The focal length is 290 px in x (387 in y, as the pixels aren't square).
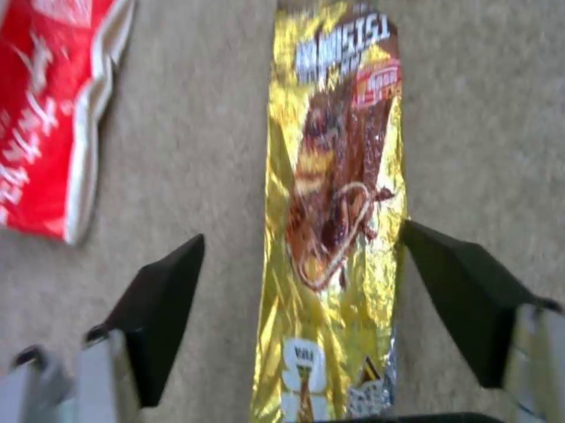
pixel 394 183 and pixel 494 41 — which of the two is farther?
pixel 494 41

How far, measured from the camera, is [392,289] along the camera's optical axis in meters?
0.12

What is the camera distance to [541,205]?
0.431 ft

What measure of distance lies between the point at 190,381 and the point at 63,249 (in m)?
0.10

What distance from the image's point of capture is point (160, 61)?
0.631ft

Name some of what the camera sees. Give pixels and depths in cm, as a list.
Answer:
- red-white wrapper [47,118]: 18.6 cm
- snack wrapper [335,194]: 13.5 cm

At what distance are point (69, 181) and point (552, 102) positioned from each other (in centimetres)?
26.5

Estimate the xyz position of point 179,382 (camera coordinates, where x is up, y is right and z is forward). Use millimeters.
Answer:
(-60, -47, 132)

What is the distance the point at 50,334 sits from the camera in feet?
0.48

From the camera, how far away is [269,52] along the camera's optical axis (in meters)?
0.18

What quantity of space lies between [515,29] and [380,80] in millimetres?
91

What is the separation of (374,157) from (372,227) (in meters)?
0.03

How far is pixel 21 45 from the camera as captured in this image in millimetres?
195

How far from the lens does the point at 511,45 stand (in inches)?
6.28

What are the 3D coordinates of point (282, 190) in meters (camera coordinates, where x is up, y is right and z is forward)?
(0.007, 0.000, 0.145)

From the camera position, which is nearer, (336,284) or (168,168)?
(336,284)

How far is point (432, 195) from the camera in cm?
14.0

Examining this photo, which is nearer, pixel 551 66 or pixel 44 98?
pixel 551 66
